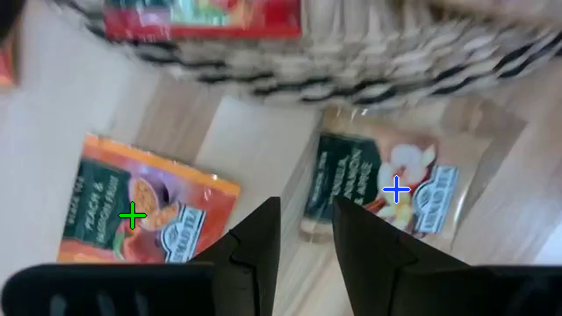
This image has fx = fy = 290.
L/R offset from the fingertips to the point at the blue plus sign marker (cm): right by 4.4
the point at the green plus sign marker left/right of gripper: left
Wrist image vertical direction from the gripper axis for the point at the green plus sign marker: down
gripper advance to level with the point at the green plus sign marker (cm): 2.1
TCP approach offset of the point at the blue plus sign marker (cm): 2.6
